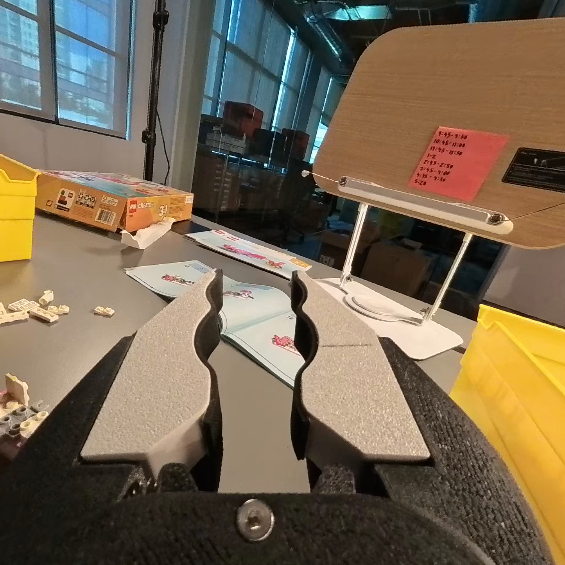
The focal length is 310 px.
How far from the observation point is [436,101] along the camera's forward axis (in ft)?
1.427

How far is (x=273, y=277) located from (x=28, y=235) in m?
0.330

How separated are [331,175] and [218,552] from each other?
49.7 cm

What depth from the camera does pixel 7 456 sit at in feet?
0.470

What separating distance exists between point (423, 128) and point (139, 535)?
1.637 ft

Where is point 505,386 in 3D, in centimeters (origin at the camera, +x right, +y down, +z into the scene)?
(13.7, 6.6, 20.4)

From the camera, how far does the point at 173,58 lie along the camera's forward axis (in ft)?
10.352

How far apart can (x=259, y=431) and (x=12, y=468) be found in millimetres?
174

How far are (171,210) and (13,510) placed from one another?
2.163 ft

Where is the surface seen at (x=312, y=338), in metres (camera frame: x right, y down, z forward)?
(0.008, 0.017, 0.096)

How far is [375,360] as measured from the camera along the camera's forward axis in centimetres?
8.7

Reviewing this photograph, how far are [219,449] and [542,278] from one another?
165.35 inches

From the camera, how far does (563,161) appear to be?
0.359 m

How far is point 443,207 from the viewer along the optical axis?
395mm

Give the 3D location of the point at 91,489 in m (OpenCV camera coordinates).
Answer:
(-0.035, 0.038, 0.053)

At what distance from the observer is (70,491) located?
0.171ft

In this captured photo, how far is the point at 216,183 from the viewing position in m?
3.920

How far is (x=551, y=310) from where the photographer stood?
3458 millimetres
